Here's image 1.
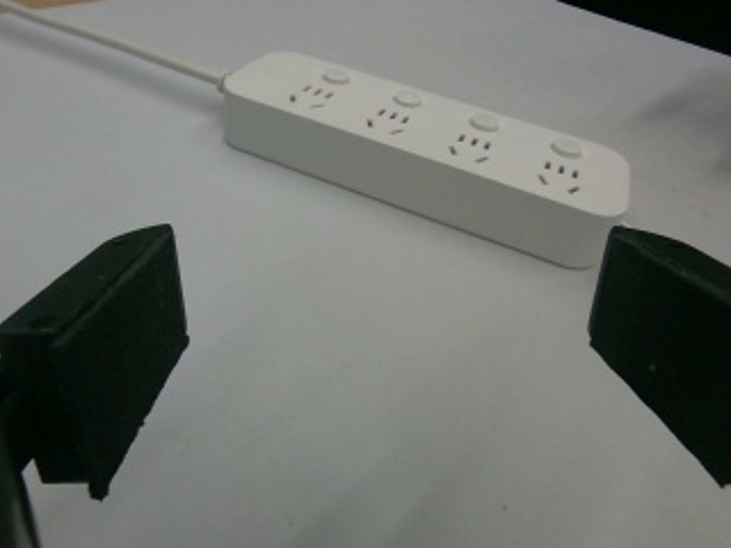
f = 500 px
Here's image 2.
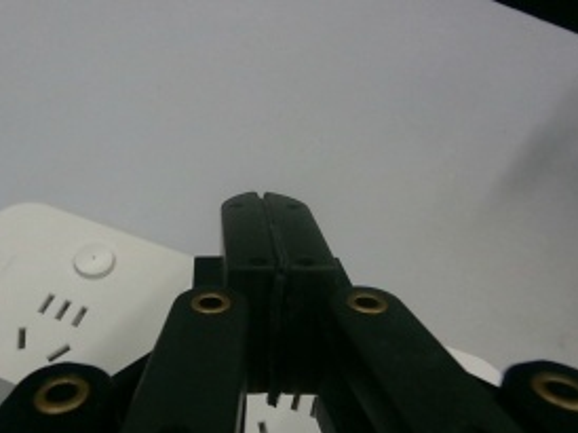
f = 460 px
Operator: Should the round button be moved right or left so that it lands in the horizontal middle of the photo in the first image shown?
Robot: left
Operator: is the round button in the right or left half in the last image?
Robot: left
